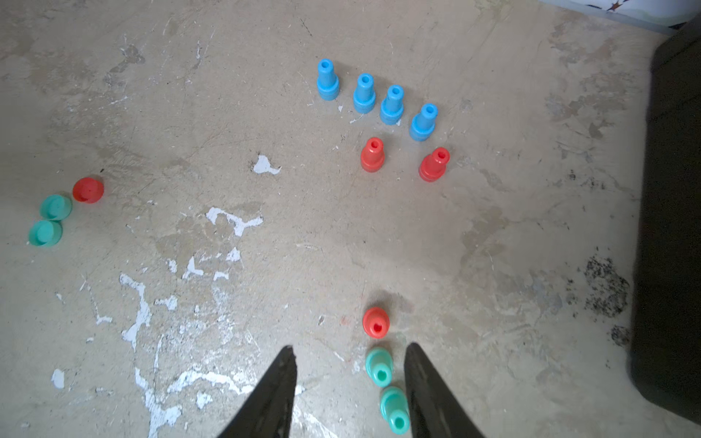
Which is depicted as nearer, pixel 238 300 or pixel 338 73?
pixel 238 300

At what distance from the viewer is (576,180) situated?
281 mm

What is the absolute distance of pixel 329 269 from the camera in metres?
0.258

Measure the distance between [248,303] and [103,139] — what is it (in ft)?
0.817

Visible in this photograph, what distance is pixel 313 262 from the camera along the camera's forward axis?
260 mm

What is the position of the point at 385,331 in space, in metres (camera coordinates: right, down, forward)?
(0.032, 0.091, 0.214)

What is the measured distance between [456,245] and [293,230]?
175 mm

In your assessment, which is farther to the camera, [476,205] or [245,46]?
[245,46]

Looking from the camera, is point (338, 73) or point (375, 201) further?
point (338, 73)

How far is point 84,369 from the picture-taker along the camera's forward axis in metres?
0.238

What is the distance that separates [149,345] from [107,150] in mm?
210

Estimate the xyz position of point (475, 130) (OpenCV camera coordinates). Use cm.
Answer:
(15.1, -9.7, 29.3)

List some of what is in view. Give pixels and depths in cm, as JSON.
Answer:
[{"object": "upright red stamp", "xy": [375, 322], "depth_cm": 21.5}]

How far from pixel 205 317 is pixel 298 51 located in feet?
1.014

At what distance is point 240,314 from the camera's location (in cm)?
24.9

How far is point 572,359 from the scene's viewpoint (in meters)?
0.243

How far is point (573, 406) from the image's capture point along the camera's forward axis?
0.235 meters

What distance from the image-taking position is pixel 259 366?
0.240 meters
